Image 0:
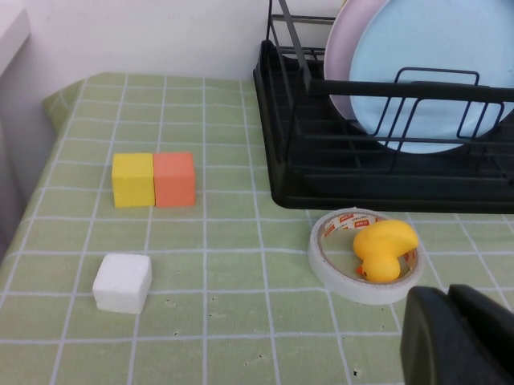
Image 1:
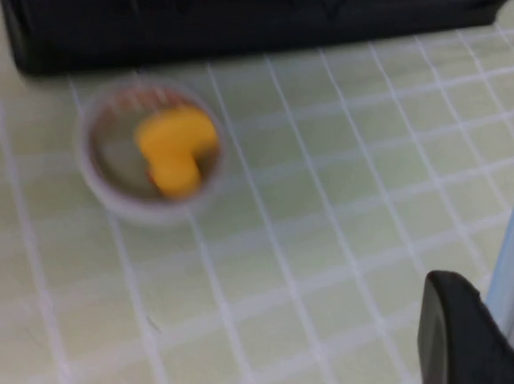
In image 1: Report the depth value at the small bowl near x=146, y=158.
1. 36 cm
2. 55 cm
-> 1
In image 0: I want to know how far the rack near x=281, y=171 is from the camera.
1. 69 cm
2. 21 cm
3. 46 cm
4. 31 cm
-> 3
